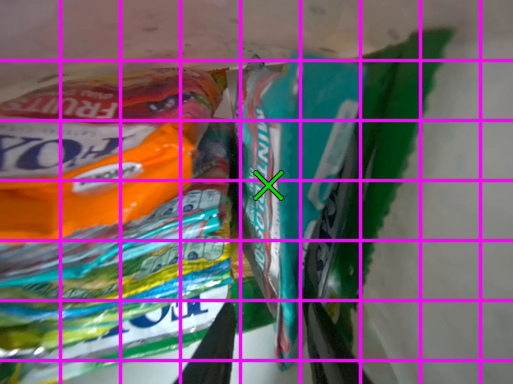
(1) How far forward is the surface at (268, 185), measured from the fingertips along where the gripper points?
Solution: 9 mm
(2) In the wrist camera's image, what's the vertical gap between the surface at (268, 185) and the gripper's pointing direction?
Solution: up: 54 mm
